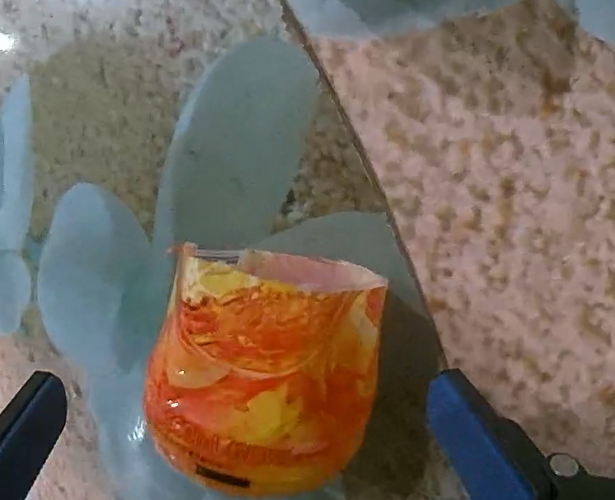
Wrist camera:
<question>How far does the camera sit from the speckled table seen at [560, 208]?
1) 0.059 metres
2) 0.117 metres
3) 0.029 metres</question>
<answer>2</answer>
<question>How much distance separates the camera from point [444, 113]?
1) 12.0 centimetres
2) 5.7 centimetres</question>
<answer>1</answer>
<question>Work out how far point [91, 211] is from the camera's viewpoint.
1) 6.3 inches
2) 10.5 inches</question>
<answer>1</answer>
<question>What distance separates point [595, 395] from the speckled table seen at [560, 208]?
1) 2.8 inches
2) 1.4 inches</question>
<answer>1</answer>
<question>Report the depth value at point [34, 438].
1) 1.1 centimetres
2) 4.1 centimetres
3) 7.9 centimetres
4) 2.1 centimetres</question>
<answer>3</answer>
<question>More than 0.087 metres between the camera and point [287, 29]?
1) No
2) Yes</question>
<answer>2</answer>
